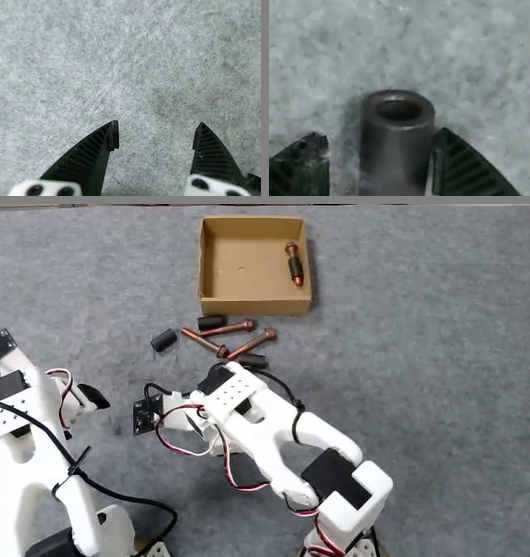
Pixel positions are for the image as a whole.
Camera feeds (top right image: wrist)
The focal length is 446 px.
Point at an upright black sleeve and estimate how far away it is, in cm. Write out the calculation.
Pixel: (395, 156)
Edge pixels: (359, 160), (428, 163)
Size in the image = √((428 - 359)² + (163 - 160)²) = 69 px
Real size ≈ 1.7 cm
Depth = focal length × real size / size in the image = 446 × 1.7 / 69 = 11.0 cm
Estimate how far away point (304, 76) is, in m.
0.112
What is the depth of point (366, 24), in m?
0.105
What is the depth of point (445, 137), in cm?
11.4
